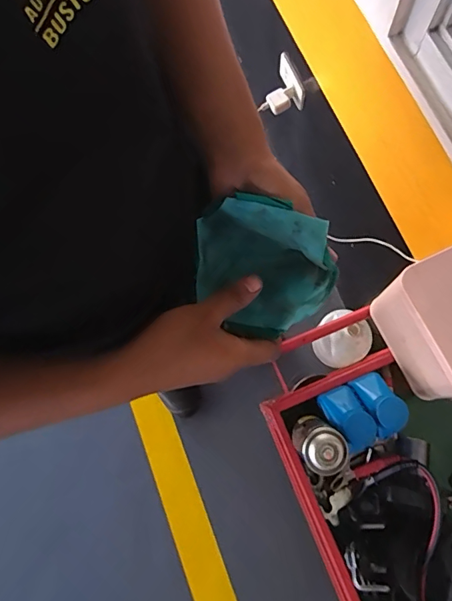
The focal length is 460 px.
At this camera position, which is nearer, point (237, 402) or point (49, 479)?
point (237, 402)

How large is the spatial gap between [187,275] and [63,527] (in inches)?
76.69

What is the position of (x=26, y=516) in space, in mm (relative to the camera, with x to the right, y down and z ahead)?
(-806, 873, 2004)

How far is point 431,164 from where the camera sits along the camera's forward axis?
633 millimetres

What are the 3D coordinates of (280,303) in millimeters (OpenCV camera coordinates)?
(50, 2, 416)

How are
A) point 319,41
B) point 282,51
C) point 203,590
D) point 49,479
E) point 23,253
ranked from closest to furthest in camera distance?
point 23,253
point 319,41
point 282,51
point 203,590
point 49,479

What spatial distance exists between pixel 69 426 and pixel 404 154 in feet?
7.127

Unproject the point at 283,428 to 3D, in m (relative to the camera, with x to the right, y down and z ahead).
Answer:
(0.078, 0.169, 0.619)

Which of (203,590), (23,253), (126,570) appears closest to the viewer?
(23,253)

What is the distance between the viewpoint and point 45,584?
5.981 ft

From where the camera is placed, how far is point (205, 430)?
139.9 cm

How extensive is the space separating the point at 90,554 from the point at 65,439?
556 mm

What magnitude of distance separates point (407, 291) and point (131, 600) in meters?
1.786

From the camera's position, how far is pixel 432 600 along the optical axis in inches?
23.12

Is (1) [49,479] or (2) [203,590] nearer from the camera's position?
(2) [203,590]

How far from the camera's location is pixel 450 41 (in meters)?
0.546

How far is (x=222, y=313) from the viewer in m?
0.393

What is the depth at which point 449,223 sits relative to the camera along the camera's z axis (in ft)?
2.108

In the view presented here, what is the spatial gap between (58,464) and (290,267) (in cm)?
212.6

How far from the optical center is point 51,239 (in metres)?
0.391

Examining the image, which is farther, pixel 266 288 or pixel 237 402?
pixel 237 402

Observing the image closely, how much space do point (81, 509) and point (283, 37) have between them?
2.025 metres

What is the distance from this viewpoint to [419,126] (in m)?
0.627
